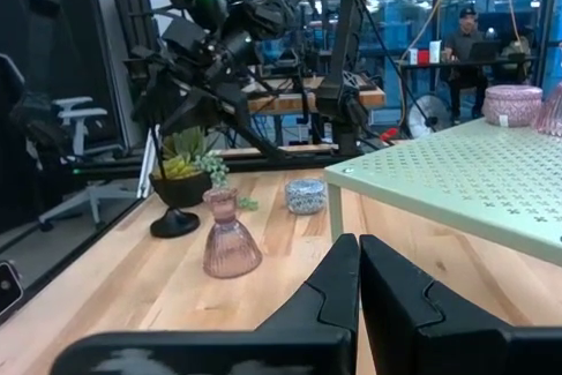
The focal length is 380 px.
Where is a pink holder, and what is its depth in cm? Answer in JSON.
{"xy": [511, 106], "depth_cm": 41.9}
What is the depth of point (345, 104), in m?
0.711
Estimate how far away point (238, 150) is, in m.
0.830
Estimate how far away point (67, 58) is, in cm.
304.8
